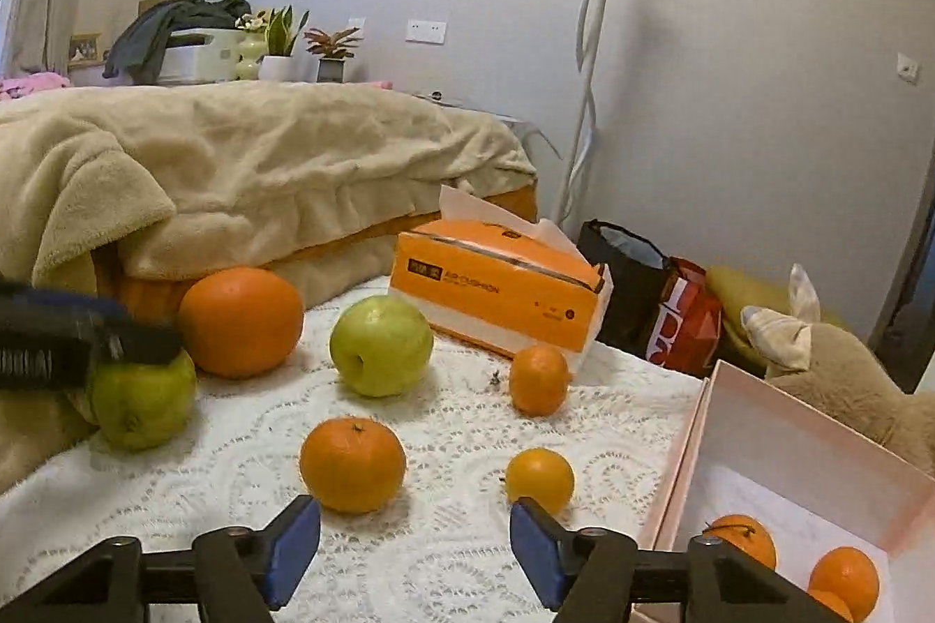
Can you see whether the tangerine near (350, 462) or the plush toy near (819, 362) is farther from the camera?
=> the plush toy
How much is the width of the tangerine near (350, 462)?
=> roughly 4.7 centimeters
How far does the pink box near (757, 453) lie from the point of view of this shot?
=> roughly 27.8 centimeters
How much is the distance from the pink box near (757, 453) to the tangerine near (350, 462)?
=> roughly 25.3 centimeters
